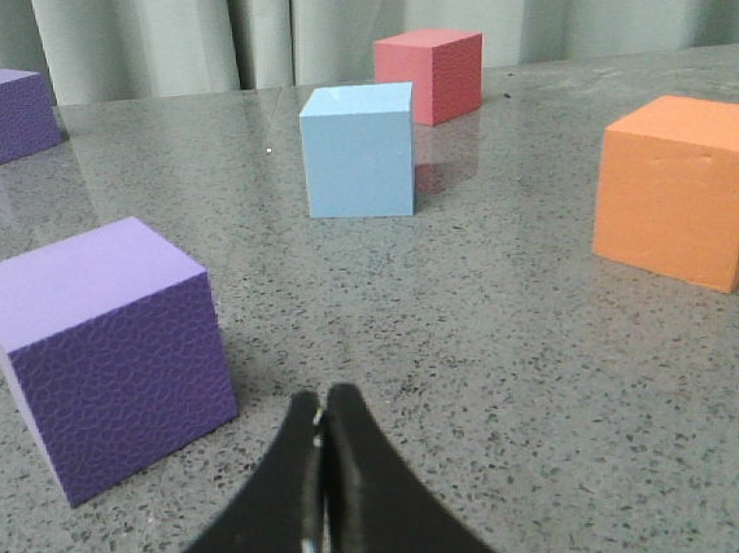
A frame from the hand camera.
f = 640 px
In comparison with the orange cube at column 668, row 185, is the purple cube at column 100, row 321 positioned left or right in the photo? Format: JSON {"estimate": "left"}
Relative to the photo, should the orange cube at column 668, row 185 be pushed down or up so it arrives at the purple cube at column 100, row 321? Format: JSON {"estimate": "down"}
